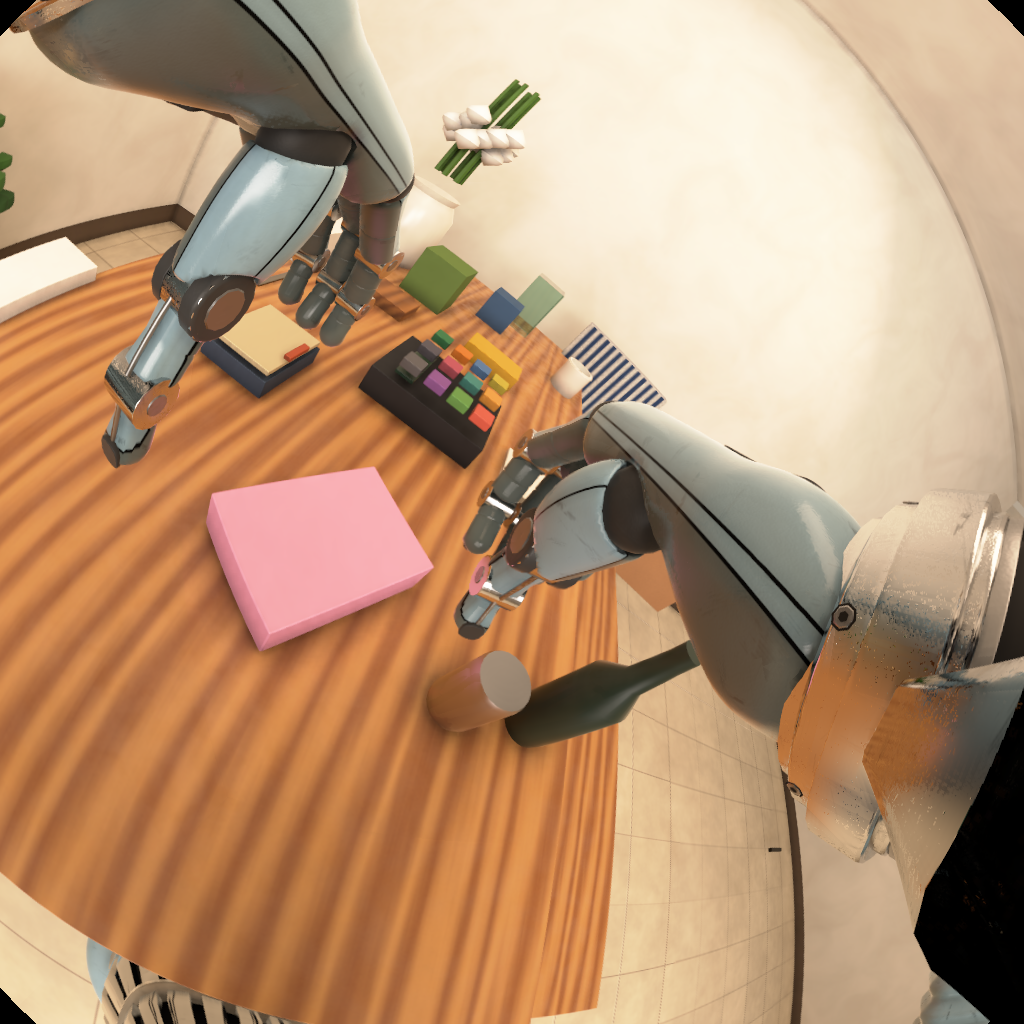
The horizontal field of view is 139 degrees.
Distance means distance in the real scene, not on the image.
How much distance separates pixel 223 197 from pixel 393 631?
41.8cm

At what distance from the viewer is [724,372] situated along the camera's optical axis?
1.765 m

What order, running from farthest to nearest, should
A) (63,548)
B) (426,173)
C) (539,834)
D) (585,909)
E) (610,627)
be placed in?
(426,173) > (610,627) > (585,909) > (539,834) > (63,548)

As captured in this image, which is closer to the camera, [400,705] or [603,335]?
[400,705]

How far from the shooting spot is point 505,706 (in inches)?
13.55

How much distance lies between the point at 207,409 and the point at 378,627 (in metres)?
0.329

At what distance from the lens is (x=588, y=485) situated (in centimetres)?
11.2

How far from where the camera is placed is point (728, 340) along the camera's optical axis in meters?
1.668

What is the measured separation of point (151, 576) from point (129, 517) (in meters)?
0.065

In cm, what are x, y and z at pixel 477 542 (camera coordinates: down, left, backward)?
(1.5, 1.7, -20.8)

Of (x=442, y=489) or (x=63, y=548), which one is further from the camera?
(x=442, y=489)

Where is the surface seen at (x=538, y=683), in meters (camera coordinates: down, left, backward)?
(0.222, -0.034, -0.515)

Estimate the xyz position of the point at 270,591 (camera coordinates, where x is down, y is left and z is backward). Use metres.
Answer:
(0.066, 0.200, -0.306)

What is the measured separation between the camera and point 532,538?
13.8 cm

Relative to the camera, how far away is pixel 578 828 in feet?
2.281

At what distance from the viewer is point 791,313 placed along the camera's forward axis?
151.2cm

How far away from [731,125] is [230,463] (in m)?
2.094

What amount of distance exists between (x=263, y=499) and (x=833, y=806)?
0.419 m

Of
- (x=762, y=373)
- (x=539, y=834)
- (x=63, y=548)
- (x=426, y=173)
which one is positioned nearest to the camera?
(x=63, y=548)

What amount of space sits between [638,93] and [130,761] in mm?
2235

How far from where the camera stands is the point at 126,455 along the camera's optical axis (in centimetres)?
9.0

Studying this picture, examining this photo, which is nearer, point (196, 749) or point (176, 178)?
point (196, 749)

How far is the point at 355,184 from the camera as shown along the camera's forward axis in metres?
0.088
